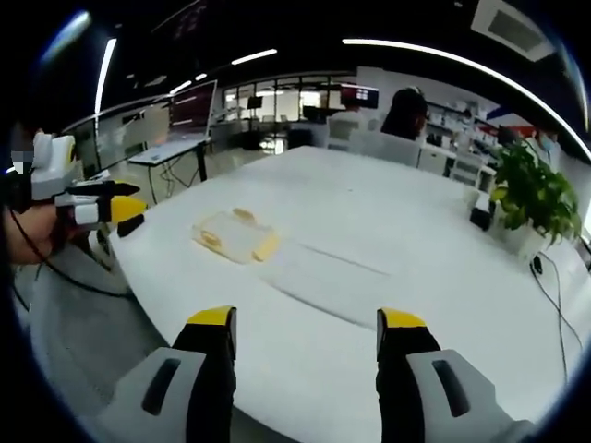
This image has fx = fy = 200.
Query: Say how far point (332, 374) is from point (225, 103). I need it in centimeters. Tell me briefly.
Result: The distance of point (332, 374) from point (225, 103) is about 655.3 cm.
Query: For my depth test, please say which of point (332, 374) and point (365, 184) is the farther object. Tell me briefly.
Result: Seen from the camera, of point (332, 374) and point (365, 184) the further one is point (365, 184).
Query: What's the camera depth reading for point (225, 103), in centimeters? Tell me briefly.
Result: Looking through the camera, point (225, 103) is about 484.8 cm away.
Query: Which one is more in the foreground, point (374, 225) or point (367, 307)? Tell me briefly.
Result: Comparing point (374, 225) with point (367, 307), the nearer to the camera is point (367, 307).
